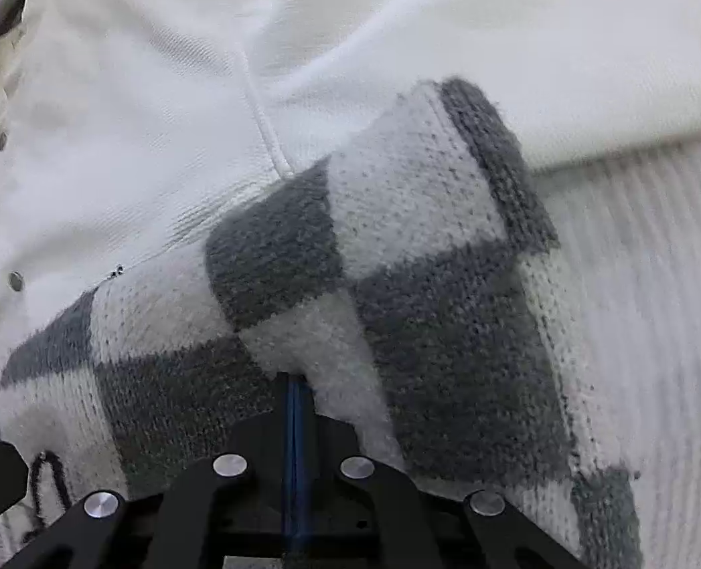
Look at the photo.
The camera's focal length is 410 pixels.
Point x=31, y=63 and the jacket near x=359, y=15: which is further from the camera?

Point x=31, y=63.

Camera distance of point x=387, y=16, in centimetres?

Around 18.3 centimetres.

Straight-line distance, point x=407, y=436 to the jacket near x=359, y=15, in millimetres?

Around 202 millimetres.

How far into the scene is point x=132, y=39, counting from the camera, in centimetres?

Around 23.9 centimetres.

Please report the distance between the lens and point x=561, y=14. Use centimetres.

Around 15.9 centimetres.

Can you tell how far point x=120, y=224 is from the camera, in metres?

Around 0.224 metres.

